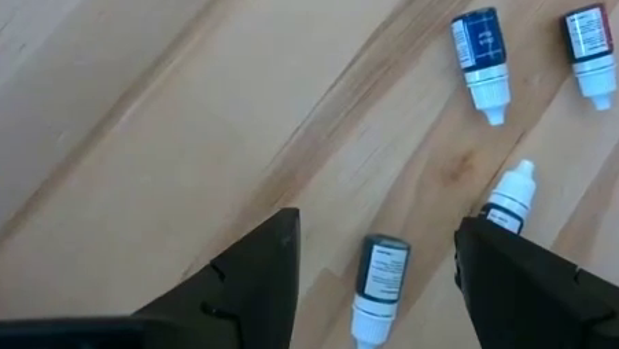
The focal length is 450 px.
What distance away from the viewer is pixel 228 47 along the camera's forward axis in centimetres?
17.1

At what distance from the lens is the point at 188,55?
16.8cm

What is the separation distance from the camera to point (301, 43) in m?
0.18

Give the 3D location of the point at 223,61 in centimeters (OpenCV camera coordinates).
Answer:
(-3.3, -4.3, 17.1)

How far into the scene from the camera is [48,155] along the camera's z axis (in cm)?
16.2

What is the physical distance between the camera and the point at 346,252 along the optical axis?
189 millimetres

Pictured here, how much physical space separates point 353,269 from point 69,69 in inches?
5.22

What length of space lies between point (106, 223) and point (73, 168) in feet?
0.07

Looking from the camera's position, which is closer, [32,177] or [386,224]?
[32,177]

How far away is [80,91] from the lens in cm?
16.2

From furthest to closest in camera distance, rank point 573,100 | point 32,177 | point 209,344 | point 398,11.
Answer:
point 573,100 → point 398,11 → point 32,177 → point 209,344

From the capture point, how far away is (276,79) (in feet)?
0.58

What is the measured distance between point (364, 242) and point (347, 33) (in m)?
0.09

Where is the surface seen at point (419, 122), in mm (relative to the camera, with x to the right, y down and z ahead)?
(48, -22, 190)

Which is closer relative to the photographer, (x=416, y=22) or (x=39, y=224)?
(x=39, y=224)

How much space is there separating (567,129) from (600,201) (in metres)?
0.04

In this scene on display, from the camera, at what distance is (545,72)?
0.20 meters

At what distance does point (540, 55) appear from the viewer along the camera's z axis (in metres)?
0.20

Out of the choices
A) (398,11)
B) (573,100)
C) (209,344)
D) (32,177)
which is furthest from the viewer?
(573,100)

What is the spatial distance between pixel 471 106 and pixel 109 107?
5.84 inches

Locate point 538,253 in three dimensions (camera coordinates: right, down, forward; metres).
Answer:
(0.043, 0.015, 0.080)

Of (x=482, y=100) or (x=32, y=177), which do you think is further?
(x=482, y=100)

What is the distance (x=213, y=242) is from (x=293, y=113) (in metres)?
0.06
